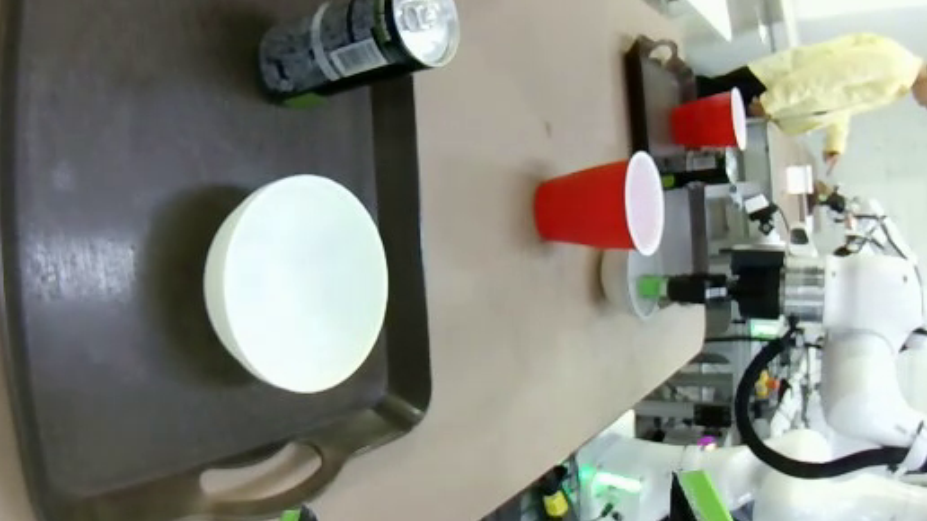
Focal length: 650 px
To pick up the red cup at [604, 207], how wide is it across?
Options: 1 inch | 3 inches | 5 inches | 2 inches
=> 3 inches
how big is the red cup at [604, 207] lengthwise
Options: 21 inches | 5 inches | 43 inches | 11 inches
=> 5 inches
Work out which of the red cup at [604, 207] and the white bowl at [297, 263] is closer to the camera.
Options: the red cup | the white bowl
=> the white bowl
